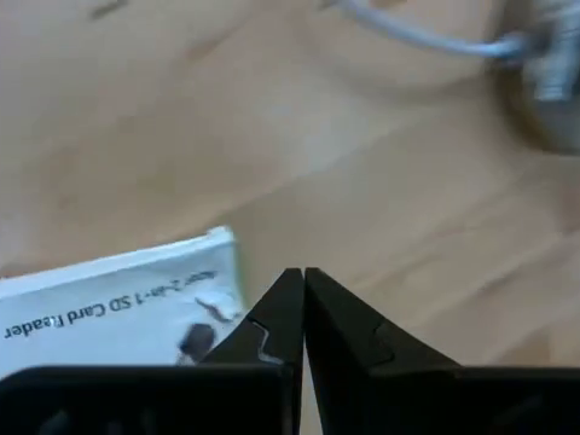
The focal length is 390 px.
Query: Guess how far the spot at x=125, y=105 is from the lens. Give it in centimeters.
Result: The camera is 12.9 cm from the spot at x=125, y=105.
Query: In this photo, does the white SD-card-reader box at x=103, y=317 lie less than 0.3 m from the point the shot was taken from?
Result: Yes.
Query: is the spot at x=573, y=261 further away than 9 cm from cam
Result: Yes.
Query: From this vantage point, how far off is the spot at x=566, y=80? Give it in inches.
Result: It's 6.4 in away.
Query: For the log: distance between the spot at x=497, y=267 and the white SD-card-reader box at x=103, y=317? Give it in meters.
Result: The distance is about 0.180 m.
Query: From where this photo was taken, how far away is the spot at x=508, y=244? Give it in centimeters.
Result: About 19.6 cm.
